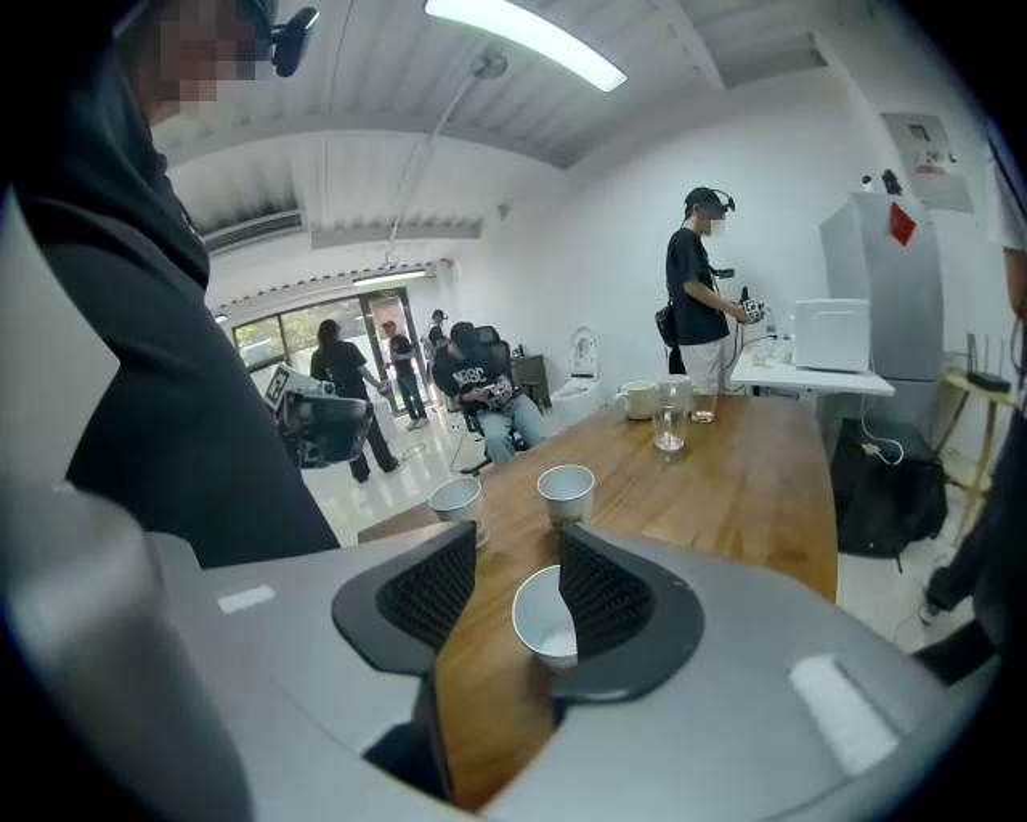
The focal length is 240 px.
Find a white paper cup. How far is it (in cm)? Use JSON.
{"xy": [565, 487], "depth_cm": 33.3}
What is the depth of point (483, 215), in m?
2.990
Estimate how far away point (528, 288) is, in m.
2.934
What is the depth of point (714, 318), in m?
0.987
